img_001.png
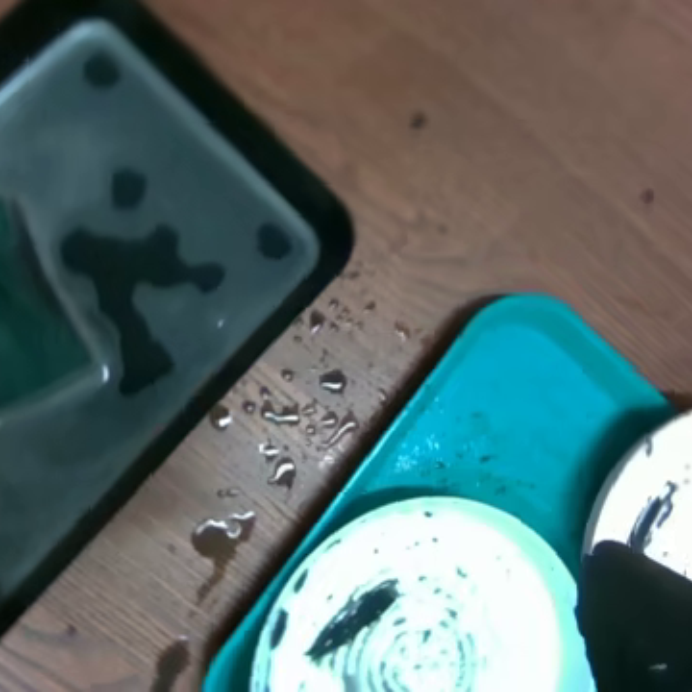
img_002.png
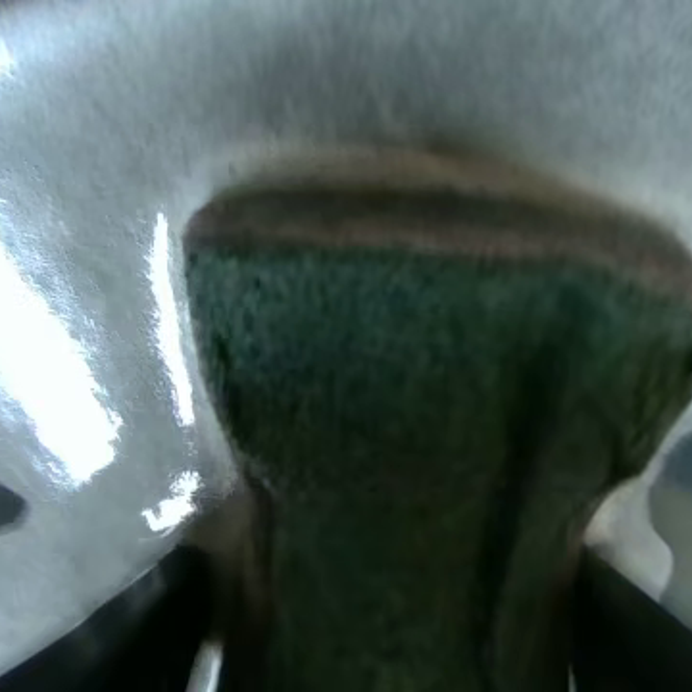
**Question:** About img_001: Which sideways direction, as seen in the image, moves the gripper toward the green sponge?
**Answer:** left

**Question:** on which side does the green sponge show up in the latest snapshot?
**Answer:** right

